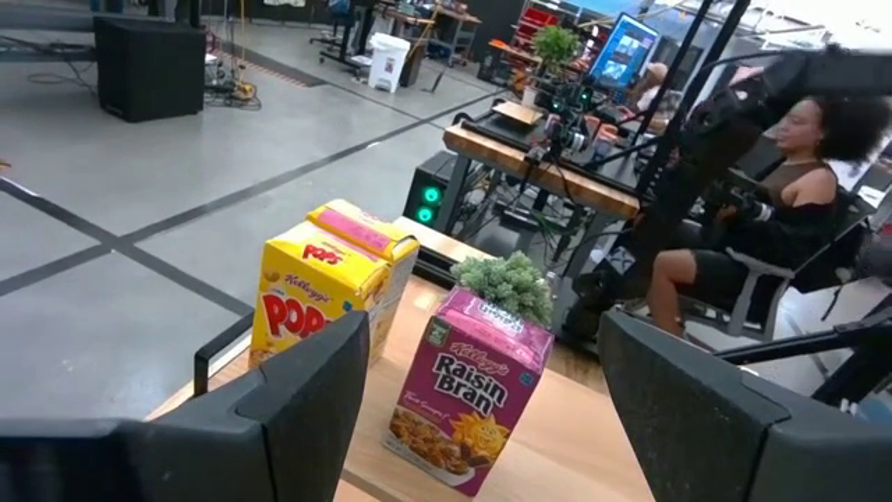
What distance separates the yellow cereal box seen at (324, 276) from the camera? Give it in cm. Roughly 26.9 cm
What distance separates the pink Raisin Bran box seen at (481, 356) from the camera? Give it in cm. Roughly 26.0 cm
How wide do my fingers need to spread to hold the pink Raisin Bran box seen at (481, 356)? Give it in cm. Roughly 7.0 cm
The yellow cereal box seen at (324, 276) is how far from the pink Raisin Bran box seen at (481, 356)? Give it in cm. Roughly 10.4 cm
